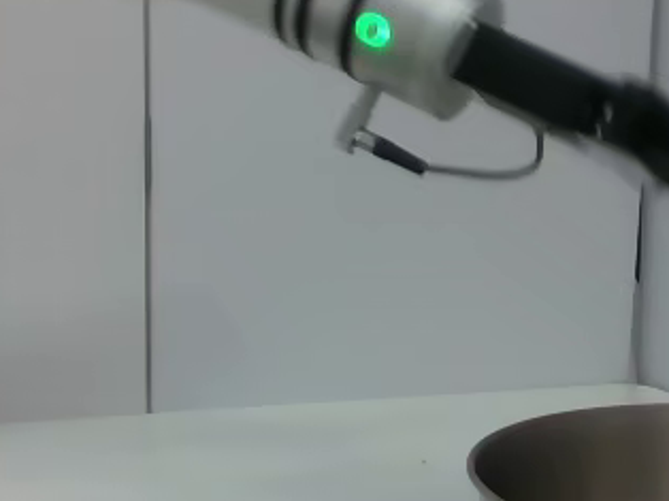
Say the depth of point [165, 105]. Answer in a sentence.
The camera's distance to point [165, 105] comes out to 90.4 cm.
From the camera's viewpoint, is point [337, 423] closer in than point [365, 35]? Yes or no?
no
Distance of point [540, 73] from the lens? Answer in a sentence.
The z-distance from the camera to point [540, 73] is 55.8 cm.
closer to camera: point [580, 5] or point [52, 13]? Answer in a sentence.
In the depth comparison of point [580, 5] and point [52, 13], the closer one is point [52, 13].
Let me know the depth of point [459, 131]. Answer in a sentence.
The camera is separated from point [459, 131] by 98.6 cm.
